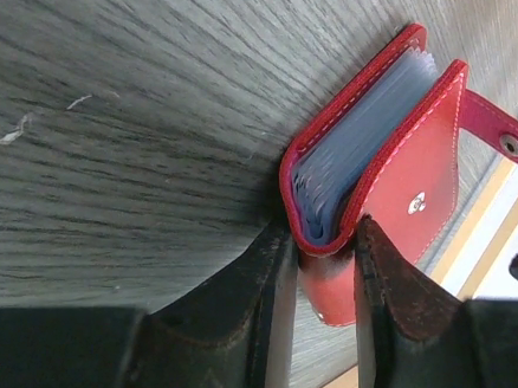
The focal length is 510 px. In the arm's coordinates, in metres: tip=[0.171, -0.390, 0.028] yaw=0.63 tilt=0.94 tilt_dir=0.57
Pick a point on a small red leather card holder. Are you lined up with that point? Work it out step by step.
Small red leather card holder: pixel (405, 193)
Spot straight below the gripper: (287, 207)
Offset right in the image ≈ 0.023 m
Offset up in the image ≈ 0.004 m
Image right, in the arm's axes = (cos(yaw), sin(yaw)) = (cos(0.63), sin(0.63)) = (0.808, 0.589)
Image up, in the arm's axes = (-sin(yaw), cos(yaw)) = (-0.589, 0.808)
Move = offset right × image right + offset up × image up = 0.023 × (0.808, 0.589) + 0.004 × (-0.589, 0.808) = (0.016, 0.017) m
Goal = tip + move = (0.171, -0.390) + (0.016, 0.017) = (0.187, -0.373) m
Length of the move = √(0.016² + 0.017²) = 0.023 m
Lined up (within 0.02 m)? 0.023 ≥ 0.02, so no
